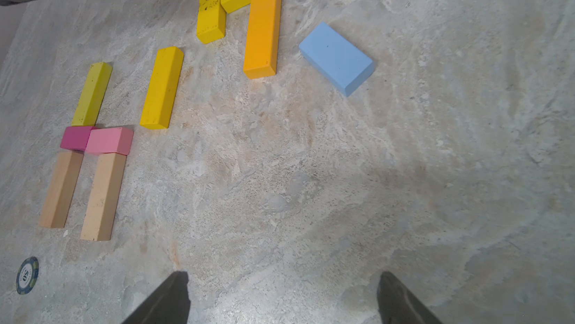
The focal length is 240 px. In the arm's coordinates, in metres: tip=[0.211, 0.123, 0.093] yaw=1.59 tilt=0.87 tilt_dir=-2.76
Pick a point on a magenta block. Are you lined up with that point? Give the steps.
Magenta block: at (76, 138)
Going straight down, the gripper lands at: (327, 260)
Offset right in the picture ≈ -0.321 m
Offset up in the picture ≈ 0.125 m
Picture right, in the arm's axes = (cos(yaw), sin(yaw)) = (cos(1.59), sin(1.59)) = (-0.019, 1.000)
Picture up, in the arm's axes = (-sin(yaw), cos(yaw)) = (-1.000, -0.019)
Move = offset right × picture right + offset up × picture up = -0.321 × (-0.019, 1.000) + 0.125 × (-1.000, -0.019) = (-0.119, -0.323) m
Goal = tip + move = (0.211, 0.123) + (-0.119, -0.323) = (0.092, -0.200) m
Distance to move = √((-0.119)² + (-0.323)²) = 0.344 m
Lined up (within 0.02 m)? 0.344 ≥ 0.02, so no
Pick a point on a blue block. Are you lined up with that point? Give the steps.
Blue block: at (336, 56)
Going straight down, the gripper lands at: (327, 260)
Offset right in the picture ≈ 0.021 m
Offset up in the picture ≈ 0.144 m
Picture right, in the arm's axes = (cos(yaw), sin(yaw)) = (cos(1.59), sin(1.59)) = (-0.019, 1.000)
Picture up, in the arm's axes = (-sin(yaw), cos(yaw)) = (-1.000, -0.019)
Move = offset right × picture right + offset up × picture up = 0.021 × (-0.019, 1.000) + 0.144 × (-1.000, -0.019) = (-0.144, 0.018) m
Goal = tip + move = (0.211, 0.123) + (-0.144, 0.018) = (0.067, 0.141) m
Distance to move = √((-0.144)² + 0.018²) = 0.145 m
Lined up (within 0.02 m)? 0.145 ≥ 0.02, so no
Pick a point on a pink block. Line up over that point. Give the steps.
Pink block: at (110, 140)
Going straight down, the gripper lands at: (327, 260)
Offset right in the picture ≈ -0.247 m
Offset up in the picture ≈ 0.114 m
Picture right, in the arm's axes = (cos(yaw), sin(yaw)) = (cos(1.59), sin(1.59)) = (-0.019, 1.000)
Picture up, in the arm's axes = (-sin(yaw), cos(yaw)) = (-1.000, -0.019)
Move = offset right × picture right + offset up × picture up = -0.247 × (-0.019, 1.000) + 0.114 × (-1.000, -0.019) = (-0.109, -0.249) m
Goal = tip + move = (0.211, 0.123) + (-0.109, -0.249) = (0.102, -0.126) m
Distance to move = √((-0.109)² + (-0.249)²) = 0.272 m
Lined up before moving (within 0.02 m)? 0.272 ≥ 0.02, so no
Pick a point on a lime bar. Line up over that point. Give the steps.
Lime bar: at (93, 93)
Going straight down, the gripper lands at: (327, 260)
Offset right in the picture ≈ -0.307 m
Offset up in the picture ≈ 0.185 m
Picture right, in the arm's axes = (cos(yaw), sin(yaw)) = (cos(1.59), sin(1.59)) = (-0.019, 1.000)
Picture up, in the arm's axes = (-sin(yaw), cos(yaw)) = (-1.000, -0.019)
Move = offset right × picture right + offset up × picture up = -0.307 × (-0.019, 1.000) + 0.185 × (-1.000, -0.019) = (-0.179, -0.311) m
Goal = tip + move = (0.211, 0.123) + (-0.179, -0.311) = (0.032, -0.188) m
Distance to move = √((-0.179)² + (-0.311)²) = 0.359 m
Lined up before moving (within 0.02 m)? 0.359 ≥ 0.02, so no
